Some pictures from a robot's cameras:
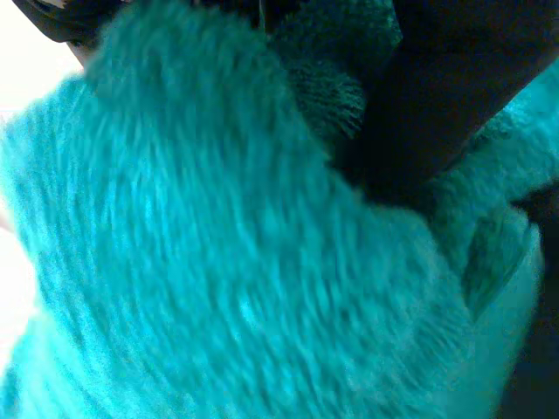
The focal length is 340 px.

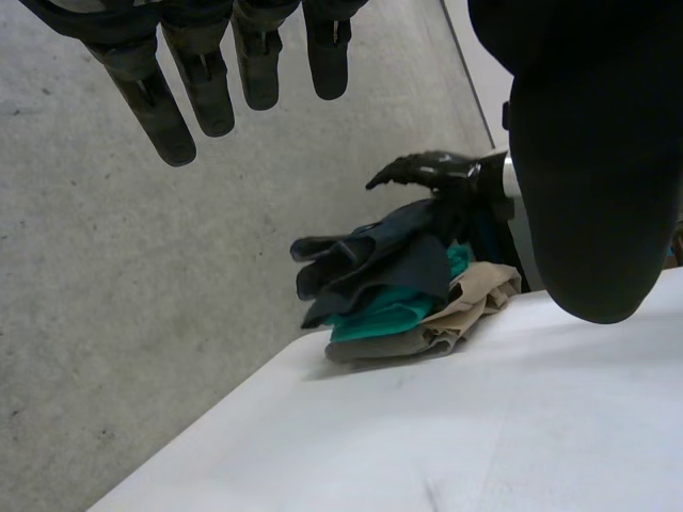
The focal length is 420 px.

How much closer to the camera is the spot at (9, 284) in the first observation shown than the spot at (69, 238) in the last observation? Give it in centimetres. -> 30.6 centimetres
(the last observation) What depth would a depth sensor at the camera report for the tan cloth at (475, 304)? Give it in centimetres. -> 57.8 centimetres
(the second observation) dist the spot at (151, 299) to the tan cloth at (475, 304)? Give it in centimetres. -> 53.2 centimetres
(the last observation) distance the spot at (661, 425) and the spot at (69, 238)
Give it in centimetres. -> 75.7 centimetres
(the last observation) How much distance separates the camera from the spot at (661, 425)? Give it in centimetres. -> 32.3 centimetres
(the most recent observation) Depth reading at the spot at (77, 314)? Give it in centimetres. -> 62.6 centimetres
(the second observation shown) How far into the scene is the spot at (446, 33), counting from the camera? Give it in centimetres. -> 232.1 centimetres
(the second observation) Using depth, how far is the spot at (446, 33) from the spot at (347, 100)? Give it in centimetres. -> 134.0 centimetres
